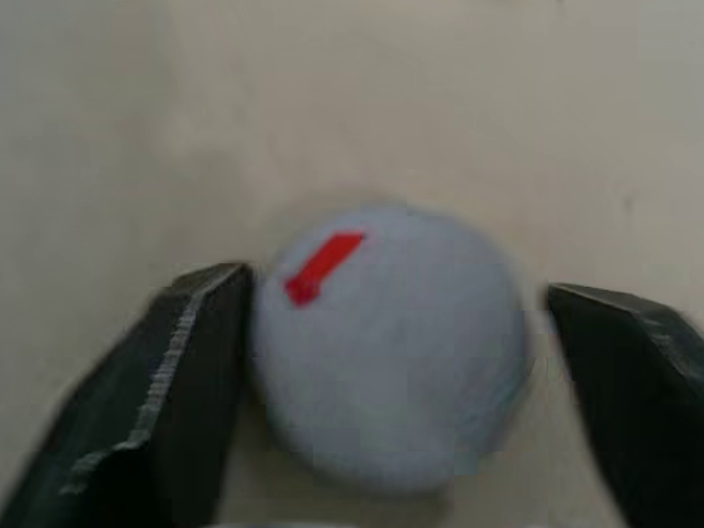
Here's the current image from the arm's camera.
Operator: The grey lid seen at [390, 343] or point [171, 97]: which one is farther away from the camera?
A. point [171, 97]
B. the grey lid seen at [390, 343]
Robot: A. point [171, 97]
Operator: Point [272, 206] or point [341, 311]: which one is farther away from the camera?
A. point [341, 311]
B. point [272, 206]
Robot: B. point [272, 206]
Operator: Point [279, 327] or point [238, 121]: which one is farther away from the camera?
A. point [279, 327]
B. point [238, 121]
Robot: B. point [238, 121]
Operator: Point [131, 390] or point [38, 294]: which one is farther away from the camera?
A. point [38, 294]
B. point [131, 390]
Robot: A. point [38, 294]
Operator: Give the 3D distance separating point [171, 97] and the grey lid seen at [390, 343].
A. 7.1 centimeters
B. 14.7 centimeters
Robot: A. 7.1 centimeters
